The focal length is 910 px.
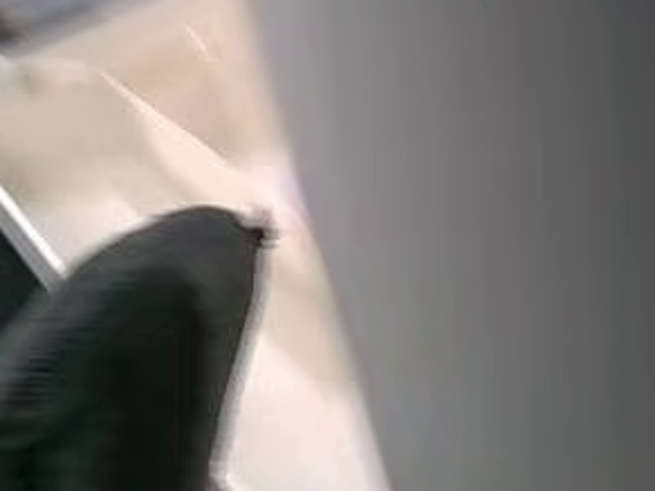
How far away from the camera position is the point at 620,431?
58 millimetres

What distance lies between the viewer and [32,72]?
0.343m

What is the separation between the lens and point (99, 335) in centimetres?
7.1

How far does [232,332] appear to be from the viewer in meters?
0.083

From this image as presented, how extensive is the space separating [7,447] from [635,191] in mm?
43

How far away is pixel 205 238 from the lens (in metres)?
0.084

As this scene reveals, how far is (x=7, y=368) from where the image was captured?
71mm

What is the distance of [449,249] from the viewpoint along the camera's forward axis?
0.057 metres

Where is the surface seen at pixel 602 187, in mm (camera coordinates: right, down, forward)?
(15, -3, 49)

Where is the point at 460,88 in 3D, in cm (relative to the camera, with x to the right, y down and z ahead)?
(0.7, -0.9, 4.9)

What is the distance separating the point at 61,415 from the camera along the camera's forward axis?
66 mm

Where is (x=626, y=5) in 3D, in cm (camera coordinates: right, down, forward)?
(1.4, -1.2, 4.2)

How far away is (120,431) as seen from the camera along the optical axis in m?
0.069
